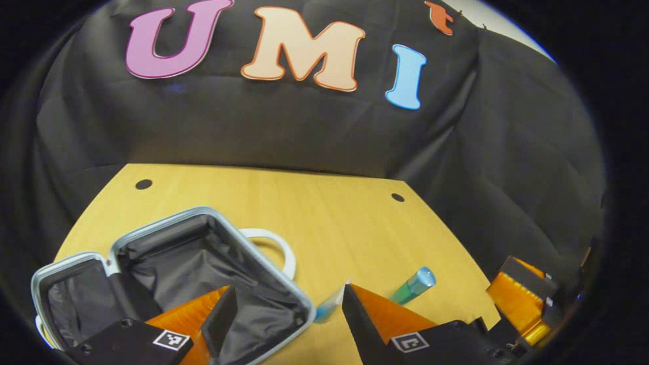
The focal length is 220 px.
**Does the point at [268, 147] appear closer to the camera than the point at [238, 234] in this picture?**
nope

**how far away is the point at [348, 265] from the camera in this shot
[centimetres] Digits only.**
41.5

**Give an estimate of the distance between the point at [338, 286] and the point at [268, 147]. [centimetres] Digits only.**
50.8

